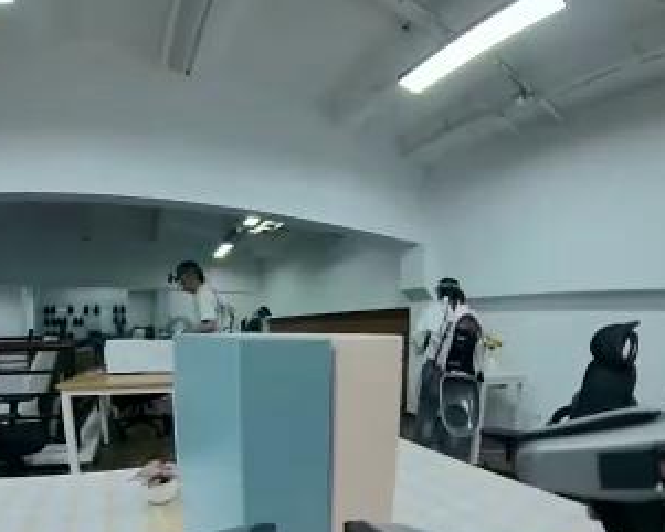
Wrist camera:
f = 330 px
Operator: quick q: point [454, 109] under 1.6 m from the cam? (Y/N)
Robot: N
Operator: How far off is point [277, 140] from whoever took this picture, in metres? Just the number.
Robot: 3.10
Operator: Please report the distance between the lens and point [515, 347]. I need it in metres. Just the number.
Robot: 2.87
